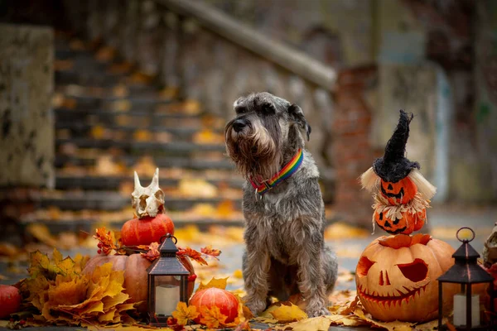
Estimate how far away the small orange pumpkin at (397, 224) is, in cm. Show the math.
Edge pixels: (374, 221), (426, 218)
True size ≈ 30.6 cm
Size in pixels = √((426 - 374)² + (221 - 218)²) = 52 px
Focal length ≈ 610 px
Depth = focal length · true size / size in pixels = 610 · 30.6 / 52 = 359.0 cm
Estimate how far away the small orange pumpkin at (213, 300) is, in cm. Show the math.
Edge pixels: (190, 298), (238, 315)
True size ≈ 29.2 cm
Size in pixels = √((238 - 190)² + (315 - 298)²) = 51 px
Depth = focal length · true size / size in pixels = 610 · 29.2 / 51 = 349.3 cm
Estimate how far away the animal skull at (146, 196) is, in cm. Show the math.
Edge pixels: (156, 167), (156, 215)
True size ≈ 30.5 cm
Size in pixels = 215 - 167 = 48 px
Depth = focal length · true size / size in pixels = 610 · 30.5 / 48 = 387.6 cm
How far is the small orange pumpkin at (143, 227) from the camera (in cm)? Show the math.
Edge pixels: (119, 235), (174, 225)
True size ≈ 34.9 cm
Size in pixels = √((174 - 119)² + (235 - 225)²) = 56 px
Depth = focal length · true size / size in pixels = 610 · 34.9 / 56 = 380.2 cm
